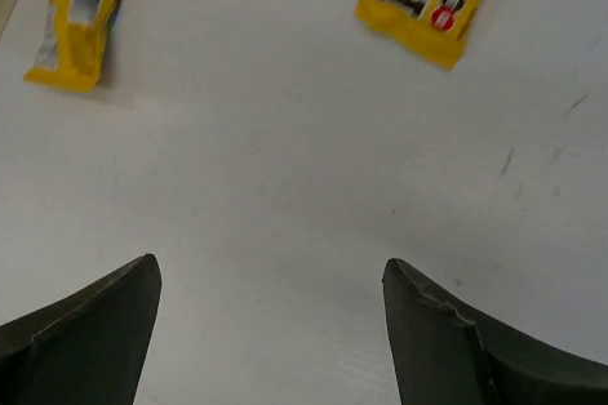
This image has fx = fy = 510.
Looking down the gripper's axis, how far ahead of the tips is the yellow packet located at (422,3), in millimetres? 171 mm
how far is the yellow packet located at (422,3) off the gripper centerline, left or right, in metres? 0.074 m right
